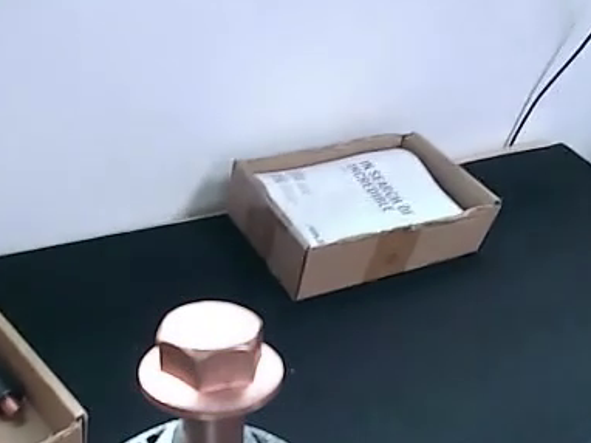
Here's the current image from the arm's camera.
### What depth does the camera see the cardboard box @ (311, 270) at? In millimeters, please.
488mm

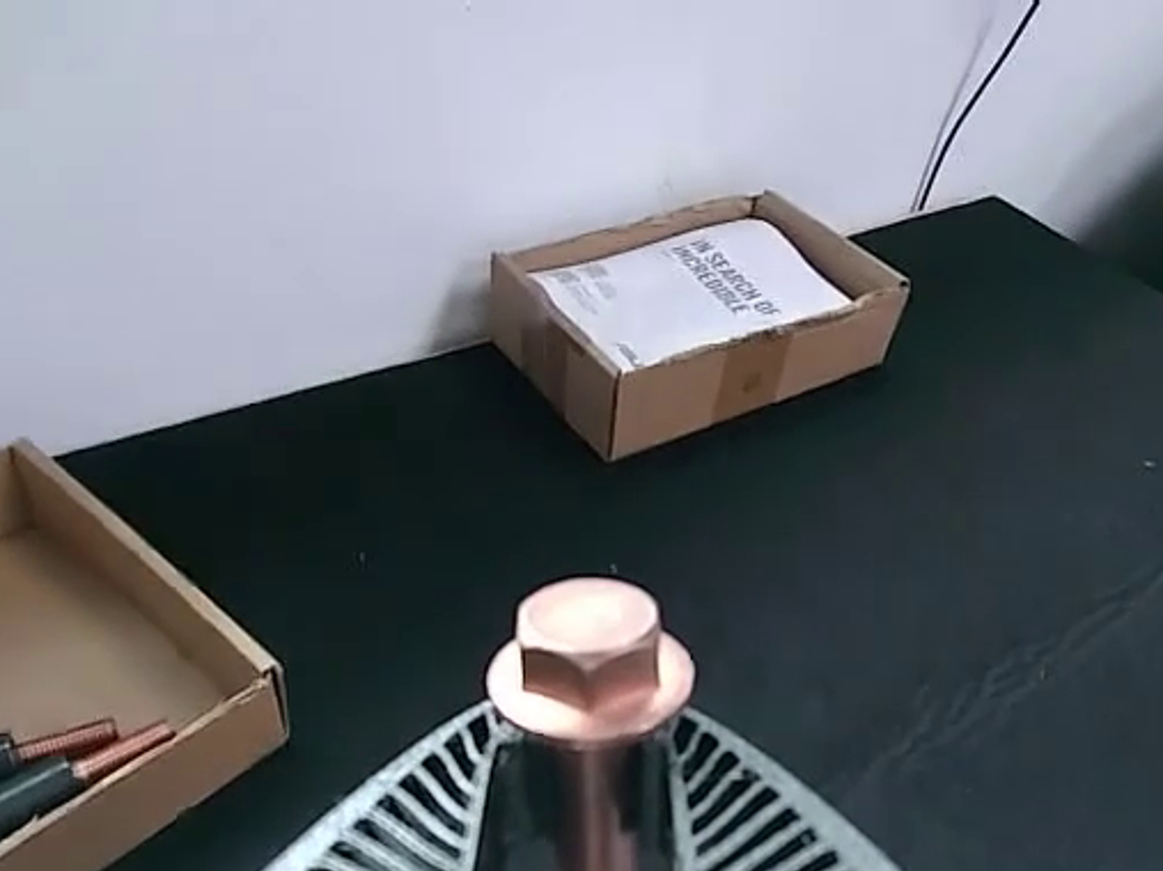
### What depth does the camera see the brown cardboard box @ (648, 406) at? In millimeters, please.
467mm

